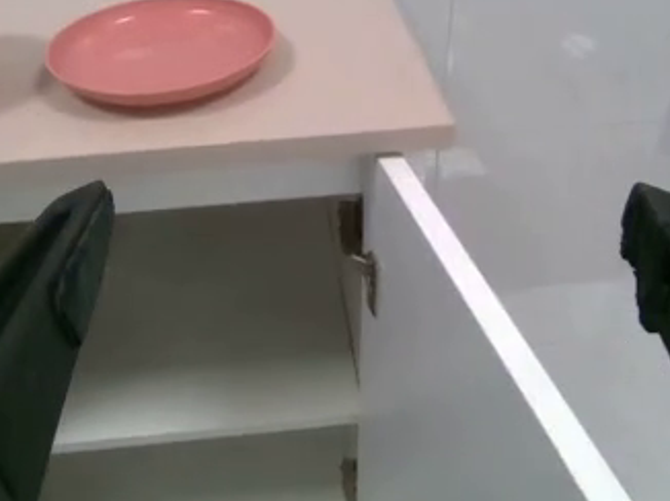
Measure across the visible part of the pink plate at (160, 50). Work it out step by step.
Actual size ≈ 16.5 cm
Edges: (48, 63), (273, 38)
Size in the image = √((273 - 48)² + (63 - 38)²) = 226 px
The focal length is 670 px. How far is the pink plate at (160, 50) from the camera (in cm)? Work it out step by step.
Distance = focal length · actual size / size in the image = 670 · 16.5 / 226 = 48.9 cm
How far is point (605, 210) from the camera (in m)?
1.347
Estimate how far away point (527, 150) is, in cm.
122.4
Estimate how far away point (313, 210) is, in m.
0.907
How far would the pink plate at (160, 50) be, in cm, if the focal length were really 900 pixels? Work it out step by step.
Distance = focal length · actual size / size in the image = 900 · 16.5 / 226 = 65.7 cm
